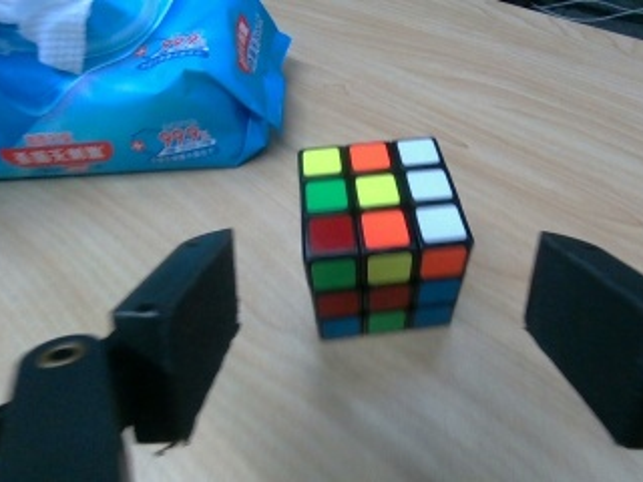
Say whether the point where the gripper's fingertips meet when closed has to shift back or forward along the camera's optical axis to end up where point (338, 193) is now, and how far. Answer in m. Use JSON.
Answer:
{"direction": "forward", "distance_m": 0.042}

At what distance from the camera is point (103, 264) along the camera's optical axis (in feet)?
0.71

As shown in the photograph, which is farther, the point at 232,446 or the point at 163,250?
the point at 163,250

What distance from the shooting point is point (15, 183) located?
0.26 m

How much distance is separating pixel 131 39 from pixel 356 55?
167 millimetres

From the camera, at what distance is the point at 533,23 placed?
0.34m

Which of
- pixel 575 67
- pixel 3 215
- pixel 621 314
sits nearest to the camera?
pixel 621 314

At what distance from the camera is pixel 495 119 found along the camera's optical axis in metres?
0.27

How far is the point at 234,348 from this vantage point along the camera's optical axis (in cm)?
18.1

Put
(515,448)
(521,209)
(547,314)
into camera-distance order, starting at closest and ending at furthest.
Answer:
(547,314) < (515,448) < (521,209)

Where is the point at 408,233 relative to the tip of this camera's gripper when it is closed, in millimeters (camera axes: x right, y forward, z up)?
(15, 28, 11)

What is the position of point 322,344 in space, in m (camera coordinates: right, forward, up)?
(0.001, 0.179, -0.042)

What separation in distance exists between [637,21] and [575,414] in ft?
6.13

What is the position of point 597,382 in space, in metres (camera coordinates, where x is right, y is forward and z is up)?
(0.049, 0.075, -0.025)

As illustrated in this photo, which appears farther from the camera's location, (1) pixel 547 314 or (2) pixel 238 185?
(2) pixel 238 185

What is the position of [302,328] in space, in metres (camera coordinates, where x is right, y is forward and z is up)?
(-0.008, 0.184, -0.037)

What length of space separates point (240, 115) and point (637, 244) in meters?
0.20

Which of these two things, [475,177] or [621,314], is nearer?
[621,314]

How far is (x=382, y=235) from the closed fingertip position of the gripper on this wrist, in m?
0.03

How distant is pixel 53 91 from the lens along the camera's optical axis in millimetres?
219

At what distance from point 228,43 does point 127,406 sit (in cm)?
19.6

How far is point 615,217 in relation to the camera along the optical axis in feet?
0.68

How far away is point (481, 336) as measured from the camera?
0.17 meters

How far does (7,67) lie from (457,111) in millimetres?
249

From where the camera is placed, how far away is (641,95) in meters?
0.27

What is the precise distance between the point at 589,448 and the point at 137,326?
0.507ft

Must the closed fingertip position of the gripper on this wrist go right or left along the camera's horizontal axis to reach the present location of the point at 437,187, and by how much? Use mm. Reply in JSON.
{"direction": "right", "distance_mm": 27}
